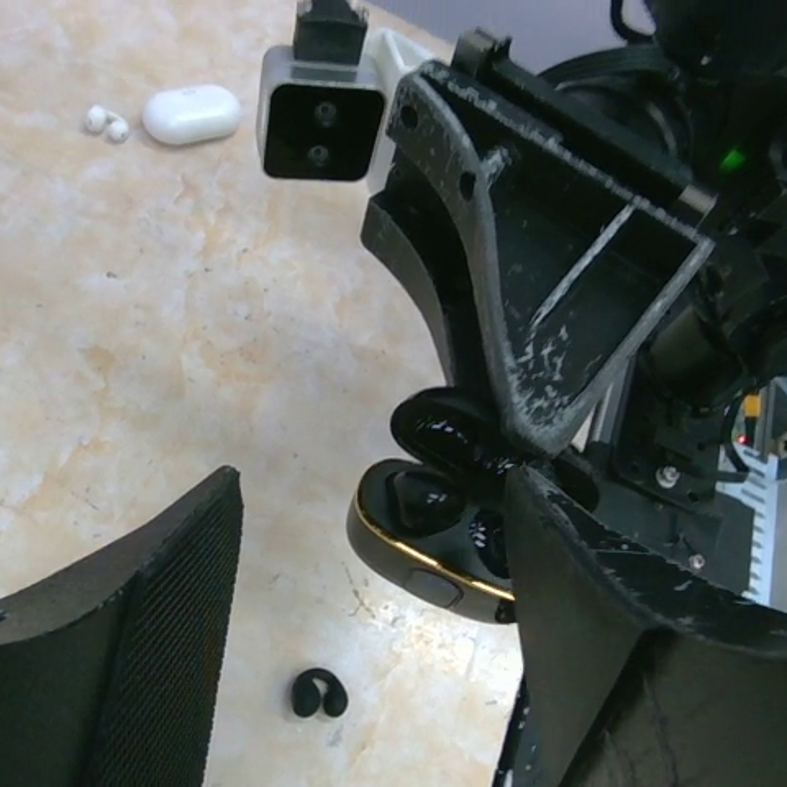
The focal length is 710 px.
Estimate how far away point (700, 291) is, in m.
0.407
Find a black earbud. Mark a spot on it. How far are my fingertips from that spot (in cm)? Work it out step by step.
Where the fingertips would meet: at (373, 486), depth: about 14.9 cm
Black earbud: at (317, 676), depth: about 33.1 cm
Ahead = object depth - fingertip depth = 33.1 - 14.9 = 18.2 cm
Right of the fingertips: about -2.7 cm
Down from the fingertips: about 11.3 cm
Distance = sqrt(ahead^2 + right^2 + down^2) = sqrt(18.2^2 + (-2.7)^2 + 11.3^2) = 21.6 cm
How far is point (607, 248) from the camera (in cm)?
18.9
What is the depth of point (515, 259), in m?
0.189
